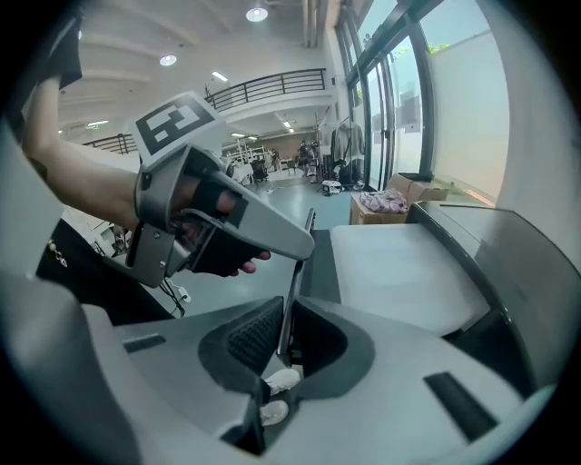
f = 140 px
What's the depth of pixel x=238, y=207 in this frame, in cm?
~9.0 centimeters
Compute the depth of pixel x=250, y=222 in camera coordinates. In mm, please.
~92 millimeters
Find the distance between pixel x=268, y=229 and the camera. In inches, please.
~3.8 inches
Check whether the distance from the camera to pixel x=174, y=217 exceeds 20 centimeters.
no
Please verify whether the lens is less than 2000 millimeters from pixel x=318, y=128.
no
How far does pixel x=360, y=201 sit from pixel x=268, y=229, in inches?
~49.2 inches
